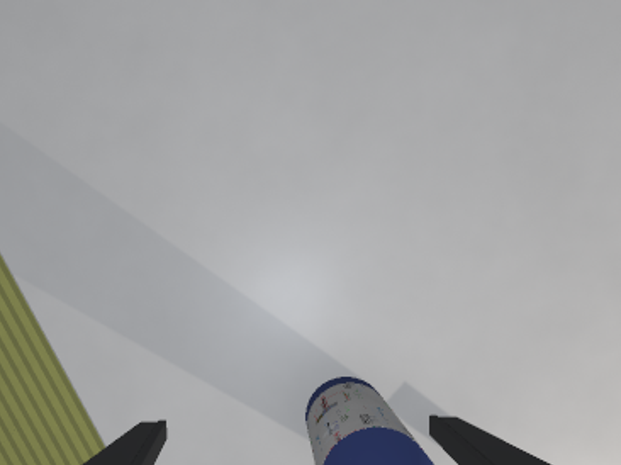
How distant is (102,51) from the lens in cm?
30.1

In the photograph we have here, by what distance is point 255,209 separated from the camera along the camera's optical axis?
30.7cm

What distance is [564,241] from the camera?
327 mm

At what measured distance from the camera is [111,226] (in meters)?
0.296

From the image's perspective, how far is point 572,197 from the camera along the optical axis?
0.328m

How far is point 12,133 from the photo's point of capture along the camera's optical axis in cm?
29.3

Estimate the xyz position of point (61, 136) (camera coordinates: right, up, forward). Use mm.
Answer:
(-173, 66, 296)

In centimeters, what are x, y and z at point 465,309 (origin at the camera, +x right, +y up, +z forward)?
(10.6, -5.6, 31.8)

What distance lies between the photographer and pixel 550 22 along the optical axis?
33.2cm

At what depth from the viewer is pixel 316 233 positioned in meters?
0.310

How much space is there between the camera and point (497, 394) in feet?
1.042

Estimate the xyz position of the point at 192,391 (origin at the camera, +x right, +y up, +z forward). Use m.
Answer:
(-0.085, -0.114, 0.296)
